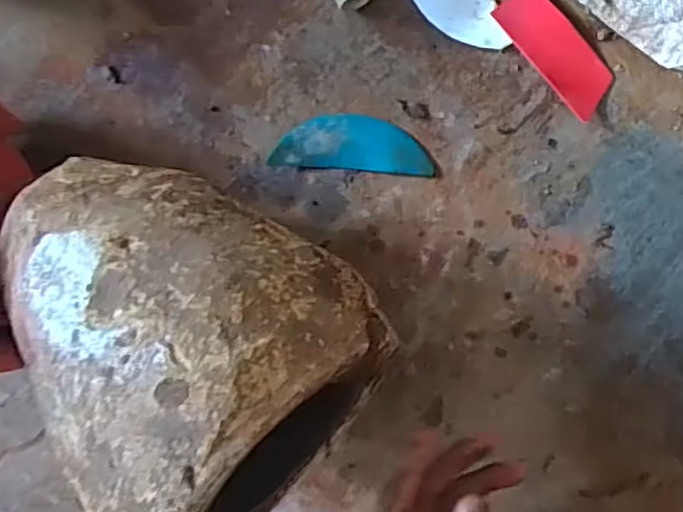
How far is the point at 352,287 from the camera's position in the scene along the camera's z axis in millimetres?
429

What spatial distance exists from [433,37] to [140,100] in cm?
22.9

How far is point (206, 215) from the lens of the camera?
431mm

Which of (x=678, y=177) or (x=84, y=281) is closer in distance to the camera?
(x=84, y=281)

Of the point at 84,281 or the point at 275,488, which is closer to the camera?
the point at 84,281

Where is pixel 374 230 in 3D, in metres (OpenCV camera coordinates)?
(0.028, -0.021, 0.520)

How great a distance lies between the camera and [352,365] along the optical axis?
402 millimetres

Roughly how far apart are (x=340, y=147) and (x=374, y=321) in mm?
151

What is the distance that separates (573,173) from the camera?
486 millimetres

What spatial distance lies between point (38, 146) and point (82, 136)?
0.034 m

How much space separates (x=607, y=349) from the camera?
0.492 metres

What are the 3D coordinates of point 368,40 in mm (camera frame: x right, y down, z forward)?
(22, -167, 516)

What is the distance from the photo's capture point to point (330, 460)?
0.539m

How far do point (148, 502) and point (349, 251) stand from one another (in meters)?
0.215

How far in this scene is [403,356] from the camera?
1.723ft

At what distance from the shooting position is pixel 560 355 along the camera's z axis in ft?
1.642

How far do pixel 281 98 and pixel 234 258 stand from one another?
7.08 inches

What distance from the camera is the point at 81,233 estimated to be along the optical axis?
432 millimetres

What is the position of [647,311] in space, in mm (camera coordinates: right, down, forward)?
(228, 43, 481)

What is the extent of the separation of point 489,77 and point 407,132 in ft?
0.247
